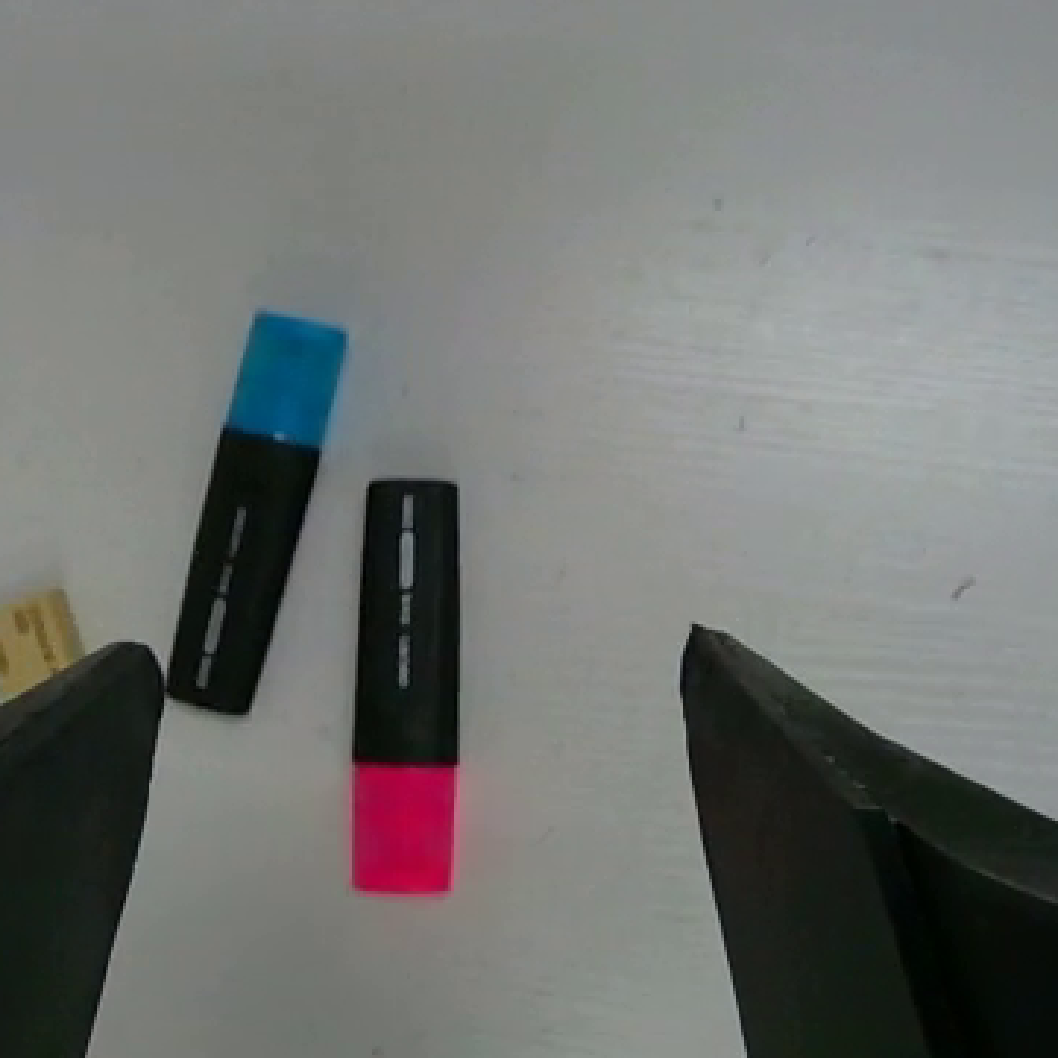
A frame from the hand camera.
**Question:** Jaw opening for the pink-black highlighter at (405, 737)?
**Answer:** 26 millimetres

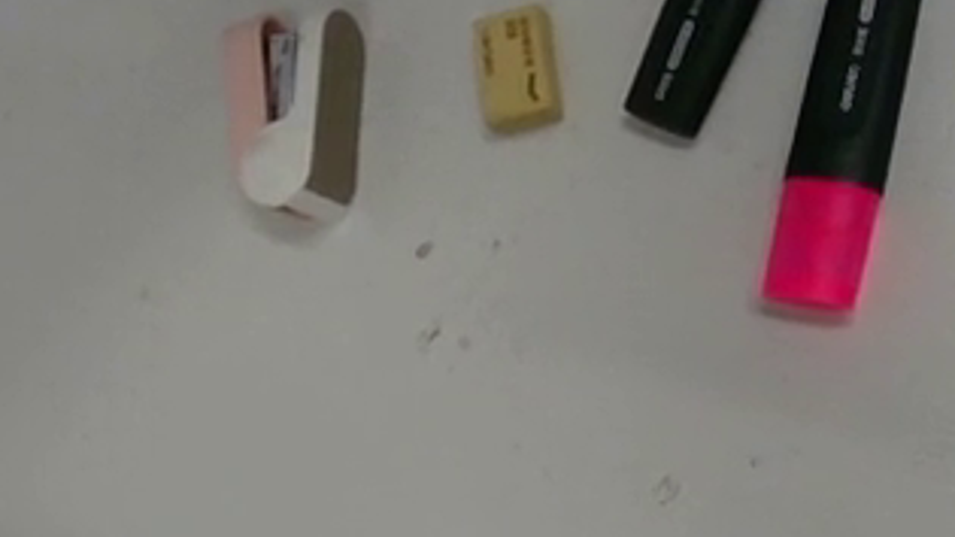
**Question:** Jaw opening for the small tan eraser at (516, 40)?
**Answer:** 23 millimetres

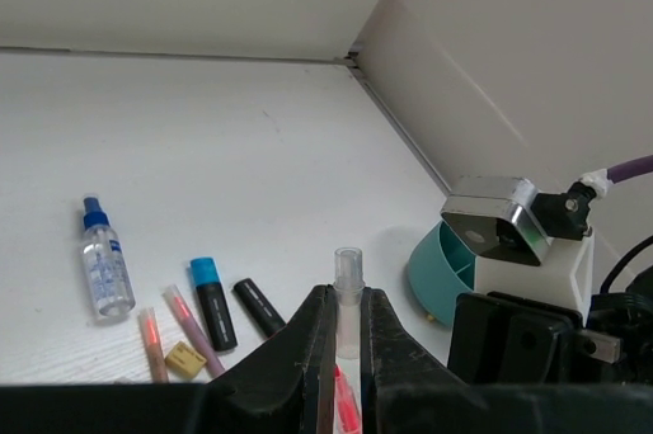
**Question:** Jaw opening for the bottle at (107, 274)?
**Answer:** 34 millimetres

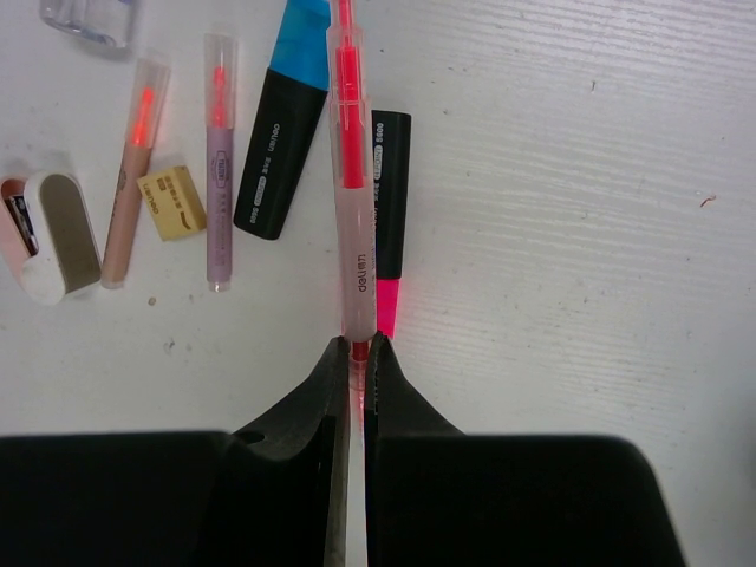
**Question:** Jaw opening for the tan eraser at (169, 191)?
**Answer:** 24 millimetres

